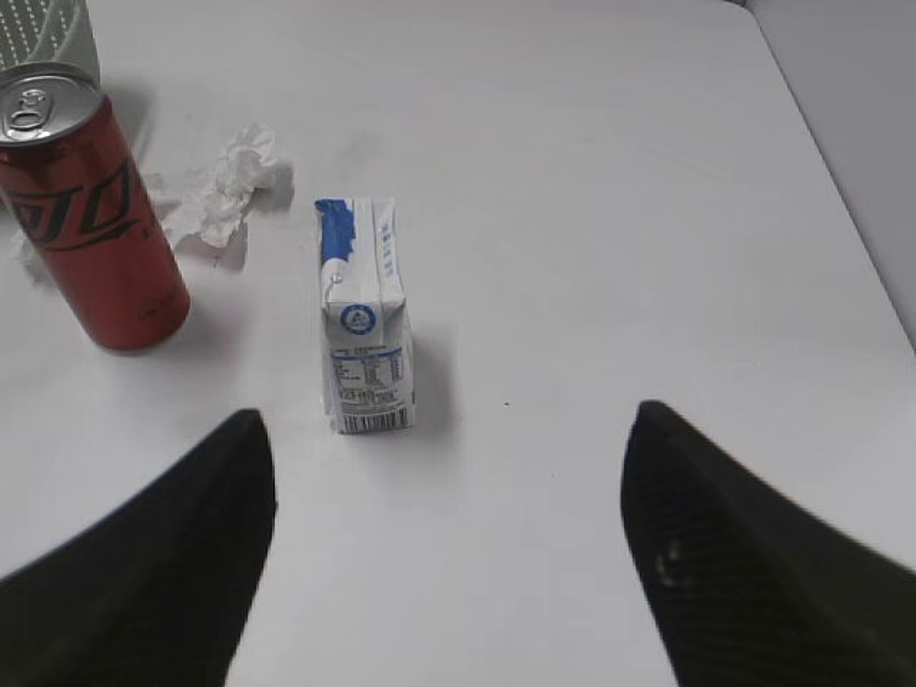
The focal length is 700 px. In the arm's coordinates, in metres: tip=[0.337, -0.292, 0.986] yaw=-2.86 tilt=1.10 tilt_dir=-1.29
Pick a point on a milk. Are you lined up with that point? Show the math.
Milk: at (365, 318)
Going straight down, the gripper lands: below the picture
Error right in the picture ≈ -0.033 m
Error up in the picture ≈ 0.121 m
Picture right, in the arm's axes = (cos(yaw), sin(yaw)) = (cos(-2.86), sin(-2.86)) = (-0.961, -0.278)
Picture up, in the arm's axes = (-sin(yaw), cos(yaw)) = (0.278, -0.961)
Move = error right × picture right + error up × picture up = -0.033 × (-0.961, -0.278) + 0.121 × (0.278, -0.961) = (0.065, -0.107) m
Target = tip + move = (0.337, -0.292) + (0.065, -0.107) = (0.402, -0.399) m
Distance to move = √(0.065² + (-0.107)²) = 0.125 m
Lined up (within 0.02 m)? 0.125 ≥ 0.02, so no
